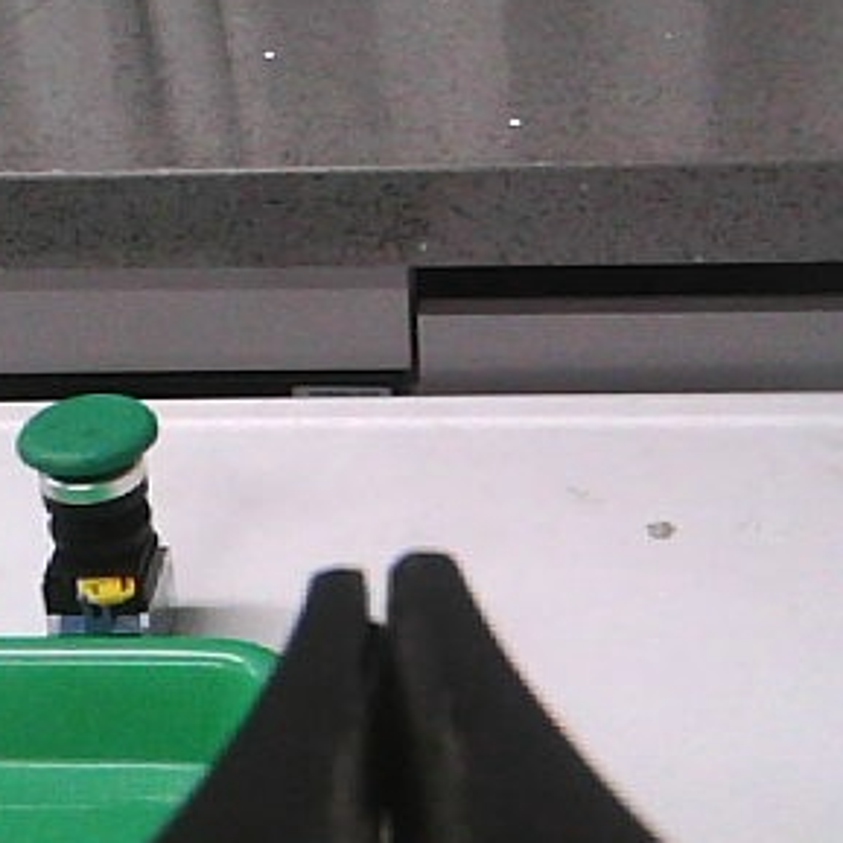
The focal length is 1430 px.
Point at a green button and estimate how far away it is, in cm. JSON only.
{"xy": [91, 436], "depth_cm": 39.4}
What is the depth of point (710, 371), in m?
0.559
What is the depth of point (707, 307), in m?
0.547
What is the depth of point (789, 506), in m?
0.481
